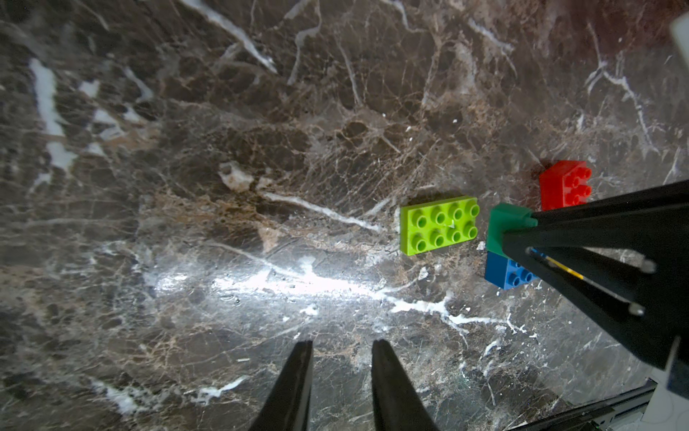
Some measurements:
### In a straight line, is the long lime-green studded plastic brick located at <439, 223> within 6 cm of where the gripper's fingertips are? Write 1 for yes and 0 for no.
0

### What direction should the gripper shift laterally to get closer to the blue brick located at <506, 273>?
right

